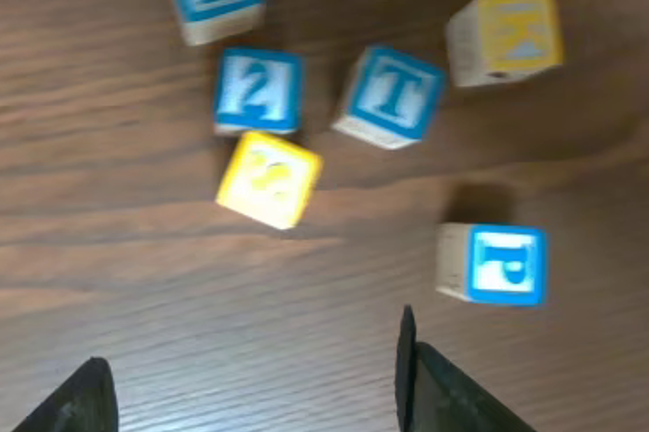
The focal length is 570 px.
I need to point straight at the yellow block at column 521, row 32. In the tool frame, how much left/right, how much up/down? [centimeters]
10.7 centimeters right; 3.6 centimeters up.
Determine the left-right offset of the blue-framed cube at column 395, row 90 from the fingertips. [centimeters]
5.6 centimeters right.
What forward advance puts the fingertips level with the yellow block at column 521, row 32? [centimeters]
About 15.9 centimeters.
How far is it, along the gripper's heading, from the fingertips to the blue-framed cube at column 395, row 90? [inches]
About 5.7 inches.
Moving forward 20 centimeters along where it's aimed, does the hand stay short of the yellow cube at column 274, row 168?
Nope.
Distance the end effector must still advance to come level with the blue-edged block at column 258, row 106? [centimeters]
About 14.0 centimeters.
